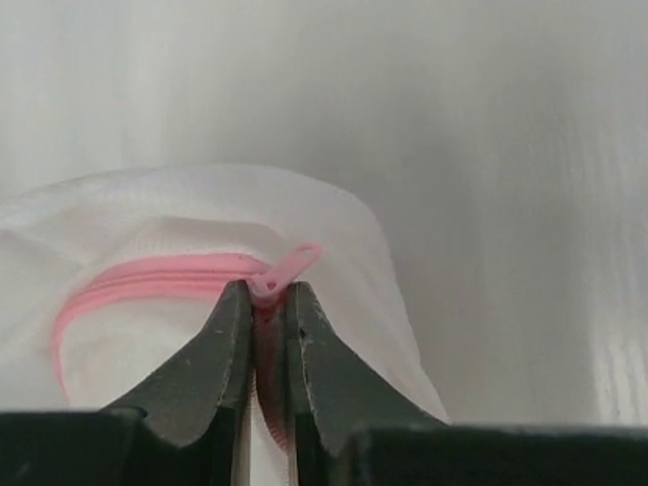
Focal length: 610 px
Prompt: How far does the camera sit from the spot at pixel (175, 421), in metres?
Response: 0.072 metres.

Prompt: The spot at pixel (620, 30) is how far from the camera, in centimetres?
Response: 18.9 centimetres.

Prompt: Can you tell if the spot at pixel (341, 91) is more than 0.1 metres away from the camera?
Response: Yes.

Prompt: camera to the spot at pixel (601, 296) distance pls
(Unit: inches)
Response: 8.0 inches.

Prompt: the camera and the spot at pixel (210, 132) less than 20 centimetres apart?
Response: No.

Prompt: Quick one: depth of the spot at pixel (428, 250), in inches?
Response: 9.3 inches.

